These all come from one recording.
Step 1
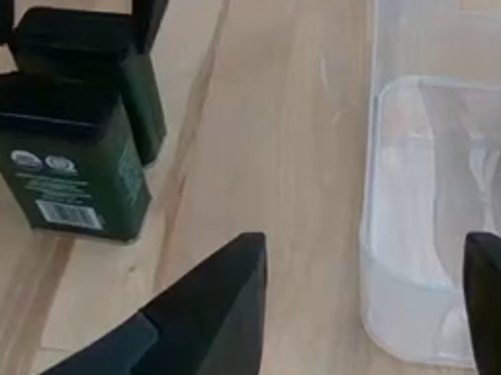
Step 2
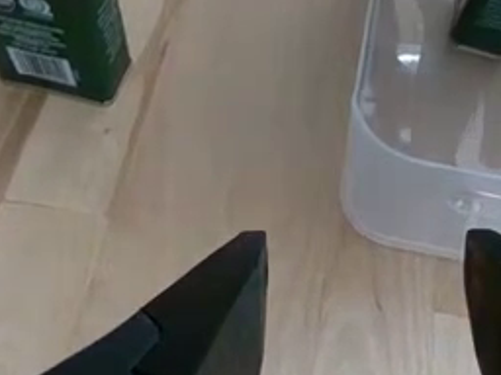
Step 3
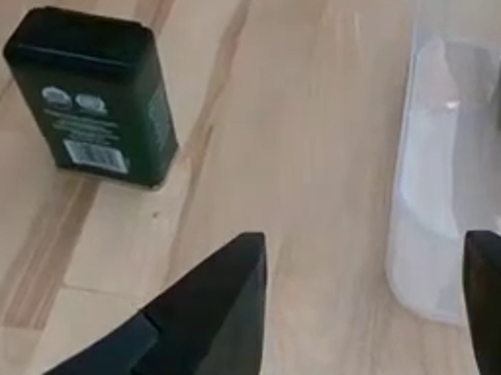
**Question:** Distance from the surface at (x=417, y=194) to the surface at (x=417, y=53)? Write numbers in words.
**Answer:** Ten centimetres

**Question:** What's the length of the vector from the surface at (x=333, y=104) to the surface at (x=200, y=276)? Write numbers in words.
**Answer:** Twenty-seven centimetres

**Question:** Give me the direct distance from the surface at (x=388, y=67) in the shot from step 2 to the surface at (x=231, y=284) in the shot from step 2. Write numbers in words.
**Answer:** Twenty-six centimetres

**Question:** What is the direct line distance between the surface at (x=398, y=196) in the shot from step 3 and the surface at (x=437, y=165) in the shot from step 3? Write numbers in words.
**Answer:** Three centimetres

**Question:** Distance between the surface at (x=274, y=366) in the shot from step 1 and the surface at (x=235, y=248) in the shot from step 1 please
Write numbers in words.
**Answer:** Nineteen centimetres

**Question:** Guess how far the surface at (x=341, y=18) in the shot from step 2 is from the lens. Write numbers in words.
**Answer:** Thirty-three centimetres

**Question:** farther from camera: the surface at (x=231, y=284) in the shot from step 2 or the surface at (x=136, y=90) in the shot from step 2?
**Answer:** The surface at (x=136, y=90) in the shot from step 2

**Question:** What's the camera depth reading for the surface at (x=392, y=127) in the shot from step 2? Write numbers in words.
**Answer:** Thirty centimetres

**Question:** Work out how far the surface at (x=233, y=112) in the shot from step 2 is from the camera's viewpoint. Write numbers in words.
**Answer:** Thirty centimetres

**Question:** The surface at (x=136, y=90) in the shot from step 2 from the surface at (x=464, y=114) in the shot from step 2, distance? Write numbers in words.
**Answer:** Sixteen centimetres

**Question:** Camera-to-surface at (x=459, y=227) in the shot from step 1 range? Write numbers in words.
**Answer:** Thirty-two centimetres

